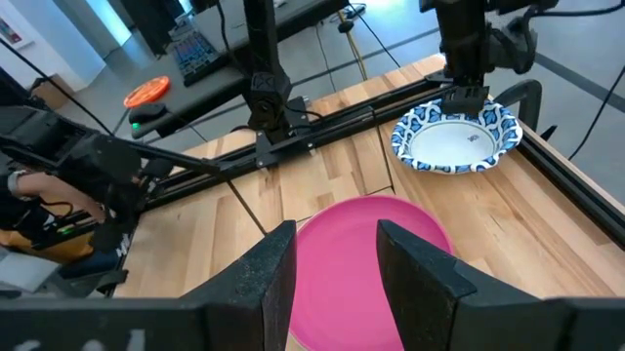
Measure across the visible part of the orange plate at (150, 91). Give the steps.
True size: about 15.5 cm
Opposite edges: (125, 106), (169, 80)
Apparent size = sqrt((169 - 125)^2 + (106 - 80)^2) = 51 px
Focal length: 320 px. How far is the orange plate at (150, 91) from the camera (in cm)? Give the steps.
Distance from the camera = focal length * true size / apparent size = 320 * 15.5 / 51 = 97.3 cm
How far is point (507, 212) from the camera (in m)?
0.42
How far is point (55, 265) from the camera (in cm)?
93.8
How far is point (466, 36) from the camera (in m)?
0.42
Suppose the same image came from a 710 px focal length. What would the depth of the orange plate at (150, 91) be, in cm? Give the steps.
Distance from the camera = focal length * true size / apparent size = 710 * 15.5 / 51 = 215.8 cm
